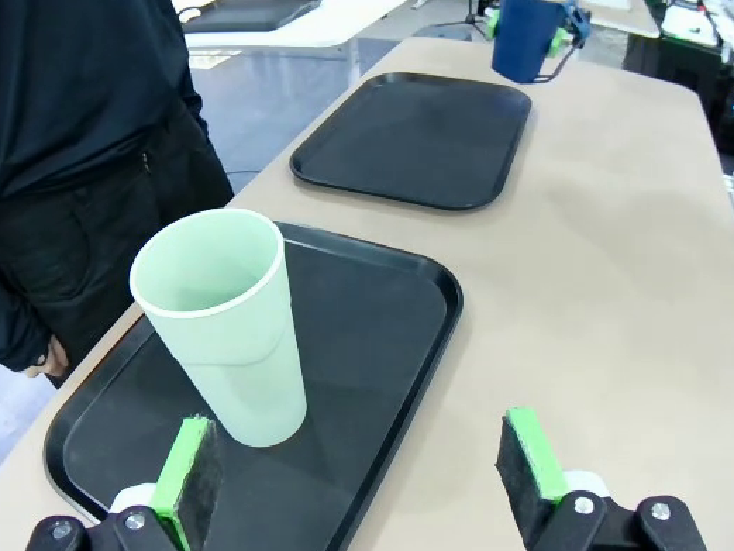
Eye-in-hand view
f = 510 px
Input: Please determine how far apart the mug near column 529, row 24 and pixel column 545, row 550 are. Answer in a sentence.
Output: The mug near column 529, row 24 and pixel column 545, row 550 are 53.3 centimetres apart.
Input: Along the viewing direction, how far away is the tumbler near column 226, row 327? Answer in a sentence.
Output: The distance between the lens and the tumbler near column 226, row 327 is 25.0 centimetres.
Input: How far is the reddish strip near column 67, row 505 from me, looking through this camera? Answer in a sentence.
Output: This photo doesn't show any reddish strip.
